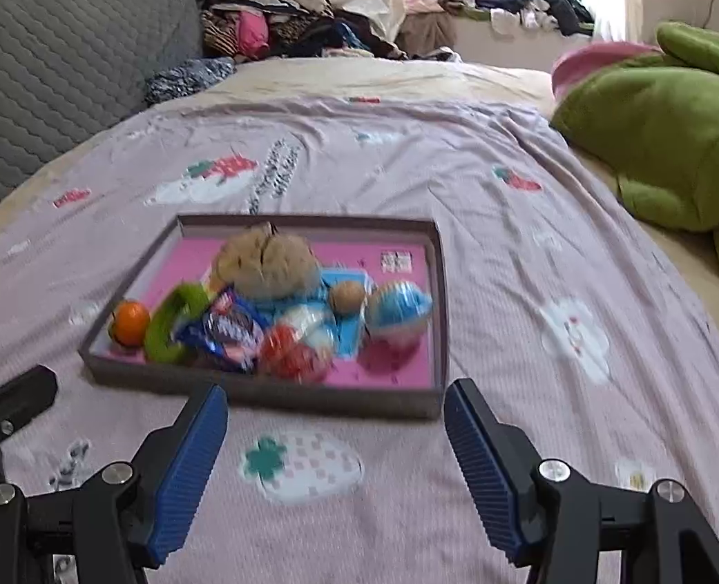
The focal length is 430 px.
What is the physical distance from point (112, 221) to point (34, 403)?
45.7 cm

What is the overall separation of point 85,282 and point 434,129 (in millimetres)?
617

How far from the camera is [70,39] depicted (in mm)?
787

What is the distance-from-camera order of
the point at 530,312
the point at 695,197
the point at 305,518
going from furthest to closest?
the point at 695,197 → the point at 530,312 → the point at 305,518

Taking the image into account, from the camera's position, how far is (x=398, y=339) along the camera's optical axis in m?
0.308

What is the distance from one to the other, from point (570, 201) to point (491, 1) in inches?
97.07

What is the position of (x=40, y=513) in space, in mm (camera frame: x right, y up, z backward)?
(-64, -46, -59)

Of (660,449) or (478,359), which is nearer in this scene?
(660,449)

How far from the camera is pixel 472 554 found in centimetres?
20.5

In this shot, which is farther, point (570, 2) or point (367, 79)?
point (570, 2)

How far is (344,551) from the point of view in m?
0.210

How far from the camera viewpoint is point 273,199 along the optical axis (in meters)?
0.541

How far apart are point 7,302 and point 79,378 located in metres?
0.187

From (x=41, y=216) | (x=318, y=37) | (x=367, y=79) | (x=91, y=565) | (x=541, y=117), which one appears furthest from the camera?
(x=318, y=37)

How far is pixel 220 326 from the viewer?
0.305m

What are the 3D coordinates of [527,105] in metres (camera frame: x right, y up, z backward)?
(0.435, 0.470, -0.951)

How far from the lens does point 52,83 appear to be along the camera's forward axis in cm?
75.3

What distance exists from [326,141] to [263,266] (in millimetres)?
406

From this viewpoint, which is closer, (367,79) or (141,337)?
(141,337)

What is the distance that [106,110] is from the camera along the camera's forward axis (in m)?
0.973

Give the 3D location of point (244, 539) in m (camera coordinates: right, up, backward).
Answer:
(-0.065, -0.145, -0.211)

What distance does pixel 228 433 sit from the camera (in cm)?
27.5

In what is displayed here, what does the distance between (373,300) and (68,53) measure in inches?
43.32
